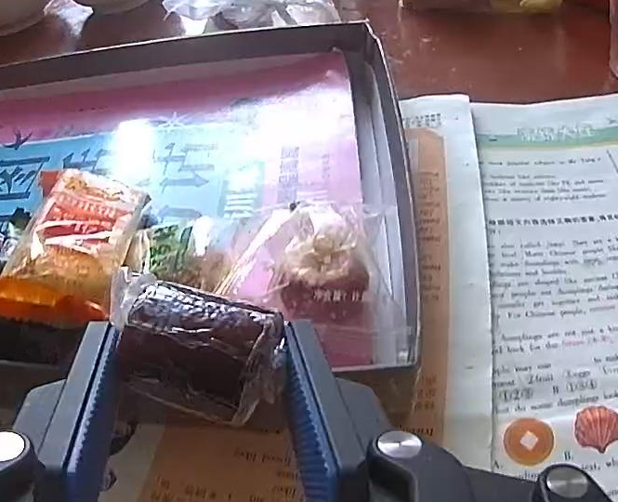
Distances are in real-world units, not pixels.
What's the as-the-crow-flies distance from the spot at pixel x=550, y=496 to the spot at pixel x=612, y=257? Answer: 18.9 centimetres
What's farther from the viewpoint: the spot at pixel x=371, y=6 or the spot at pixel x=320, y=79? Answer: the spot at pixel x=371, y=6
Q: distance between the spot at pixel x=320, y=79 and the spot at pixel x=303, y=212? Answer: 13.8 centimetres
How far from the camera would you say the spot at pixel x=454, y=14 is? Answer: 40.8 centimetres
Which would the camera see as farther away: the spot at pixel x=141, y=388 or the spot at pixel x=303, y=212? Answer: the spot at pixel x=303, y=212
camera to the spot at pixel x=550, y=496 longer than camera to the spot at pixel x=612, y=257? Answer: no
